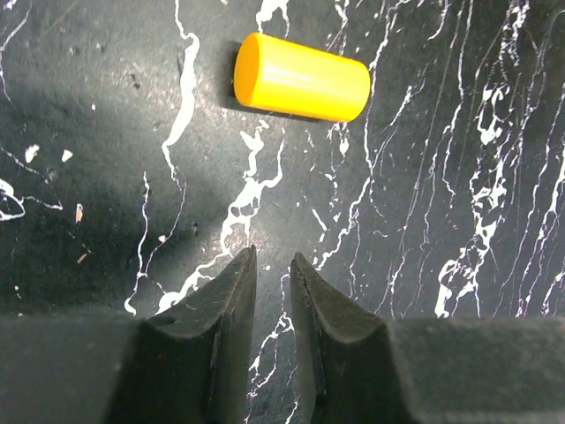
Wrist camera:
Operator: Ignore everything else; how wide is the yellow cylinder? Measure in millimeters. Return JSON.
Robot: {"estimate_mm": 28}
